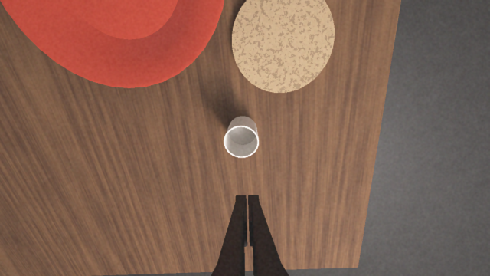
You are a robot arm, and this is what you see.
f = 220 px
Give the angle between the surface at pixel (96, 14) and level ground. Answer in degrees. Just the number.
0

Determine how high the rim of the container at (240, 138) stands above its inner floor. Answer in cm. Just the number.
2.4

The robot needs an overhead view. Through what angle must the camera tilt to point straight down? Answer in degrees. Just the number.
23

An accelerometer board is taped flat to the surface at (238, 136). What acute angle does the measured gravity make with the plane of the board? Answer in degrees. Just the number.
90

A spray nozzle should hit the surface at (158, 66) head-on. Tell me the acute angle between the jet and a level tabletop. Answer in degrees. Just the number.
63

